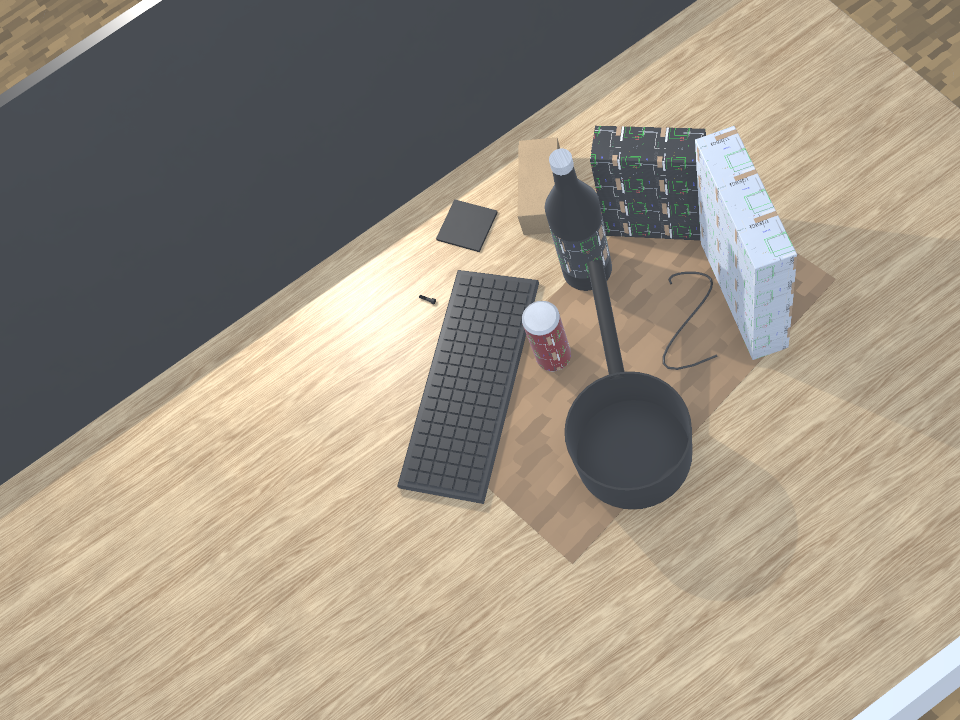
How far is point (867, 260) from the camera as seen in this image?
1687 millimetres

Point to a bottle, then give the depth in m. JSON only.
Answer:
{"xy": [575, 223], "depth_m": 1.585}

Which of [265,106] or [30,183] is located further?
[265,106]

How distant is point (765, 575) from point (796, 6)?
0.946 meters

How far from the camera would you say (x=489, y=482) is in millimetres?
1663

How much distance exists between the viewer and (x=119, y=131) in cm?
166.4

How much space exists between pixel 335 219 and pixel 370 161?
133 millimetres

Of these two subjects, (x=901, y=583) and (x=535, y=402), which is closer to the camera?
(x=901, y=583)

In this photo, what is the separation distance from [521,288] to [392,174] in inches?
18.13

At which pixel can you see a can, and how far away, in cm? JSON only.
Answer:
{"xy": [546, 335], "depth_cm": 160.0}

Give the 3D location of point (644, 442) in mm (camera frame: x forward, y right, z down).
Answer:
(1636, 232, 116)

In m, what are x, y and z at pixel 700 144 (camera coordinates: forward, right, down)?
(1.501, 0.286, -0.279)

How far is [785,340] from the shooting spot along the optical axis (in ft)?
5.345

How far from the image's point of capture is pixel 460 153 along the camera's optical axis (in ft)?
7.112

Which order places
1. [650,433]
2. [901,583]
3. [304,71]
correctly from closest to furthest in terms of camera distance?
[901,583] < [650,433] < [304,71]

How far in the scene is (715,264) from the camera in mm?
1686

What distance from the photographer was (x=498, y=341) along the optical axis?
1734mm

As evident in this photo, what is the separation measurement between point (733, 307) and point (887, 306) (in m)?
0.218

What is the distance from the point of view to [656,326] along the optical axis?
1710mm
